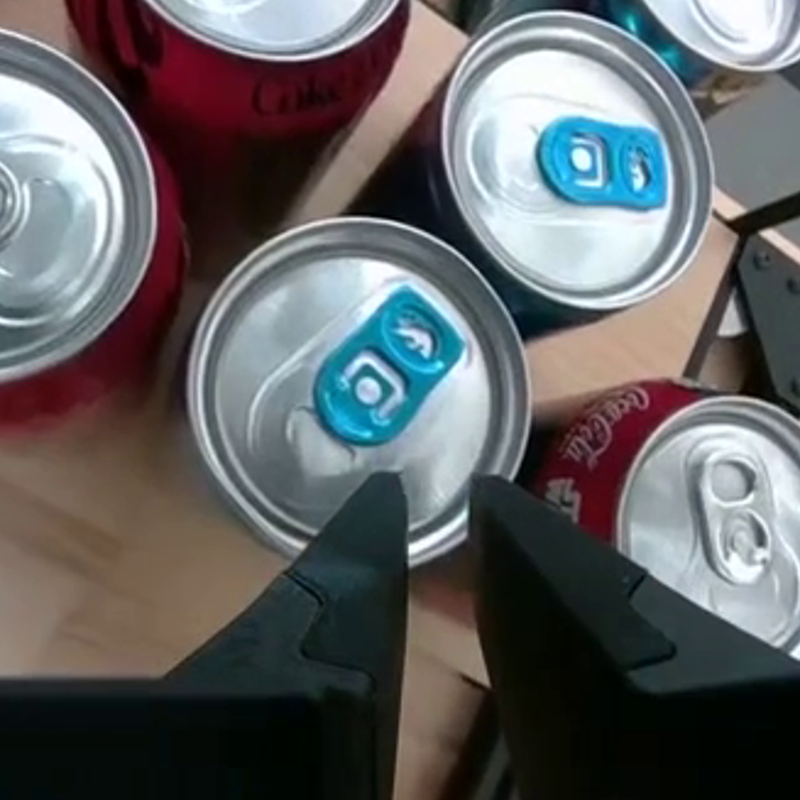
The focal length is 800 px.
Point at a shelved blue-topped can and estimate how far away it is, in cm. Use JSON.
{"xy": [722, 6], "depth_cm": 14.4}
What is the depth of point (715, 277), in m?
0.304
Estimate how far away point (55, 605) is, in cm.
25.9
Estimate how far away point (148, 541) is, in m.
0.270
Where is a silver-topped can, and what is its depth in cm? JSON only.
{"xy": [544, 170], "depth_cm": 12.8}
